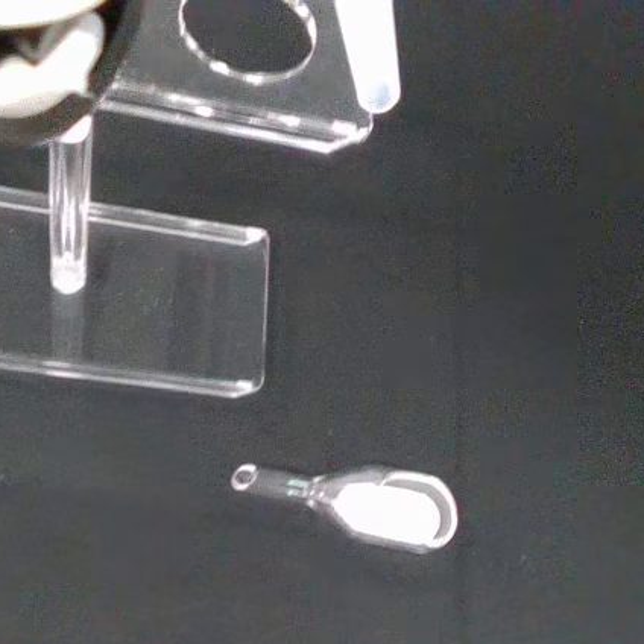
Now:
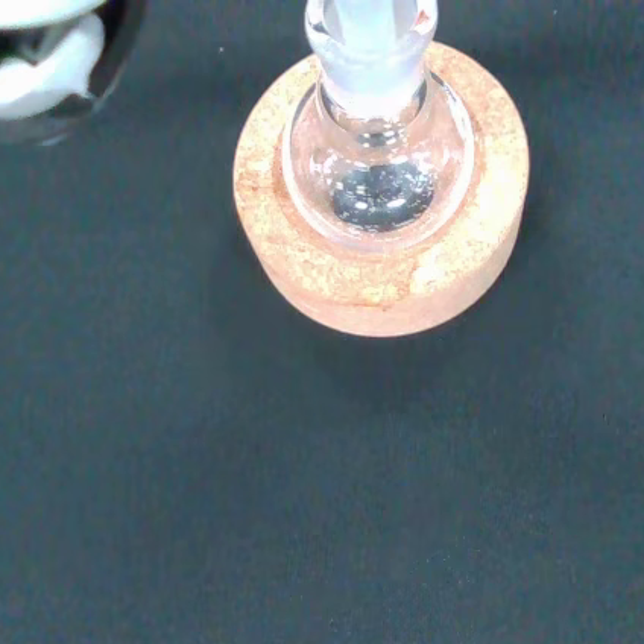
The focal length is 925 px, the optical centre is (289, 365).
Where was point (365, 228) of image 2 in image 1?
out of view
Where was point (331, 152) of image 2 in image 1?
out of view
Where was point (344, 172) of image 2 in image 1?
out of view
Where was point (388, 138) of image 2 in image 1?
out of view
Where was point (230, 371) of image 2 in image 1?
out of view
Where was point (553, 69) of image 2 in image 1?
out of view
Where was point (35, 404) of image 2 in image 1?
out of view
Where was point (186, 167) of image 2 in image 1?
out of view
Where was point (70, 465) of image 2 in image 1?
out of view
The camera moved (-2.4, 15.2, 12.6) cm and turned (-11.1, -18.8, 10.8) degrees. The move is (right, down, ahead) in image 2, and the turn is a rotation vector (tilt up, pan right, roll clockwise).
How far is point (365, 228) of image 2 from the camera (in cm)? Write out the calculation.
Same point in image 1: out of view, so can't triangulate
Depth by eye ~ 24.1 cm
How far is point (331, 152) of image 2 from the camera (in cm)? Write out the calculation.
Same point in image 1: out of view, so can't triangulate
Depth by eye ~ 23.5 cm
